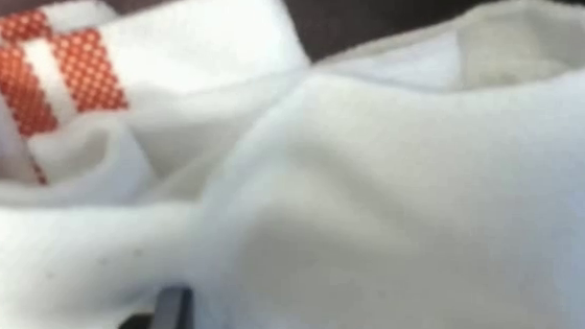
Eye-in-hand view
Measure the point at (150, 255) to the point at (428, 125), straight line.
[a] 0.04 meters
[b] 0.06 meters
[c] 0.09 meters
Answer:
b
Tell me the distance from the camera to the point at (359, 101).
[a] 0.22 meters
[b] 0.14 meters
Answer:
b
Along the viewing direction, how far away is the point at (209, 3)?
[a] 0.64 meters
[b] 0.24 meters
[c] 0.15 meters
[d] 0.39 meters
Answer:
c
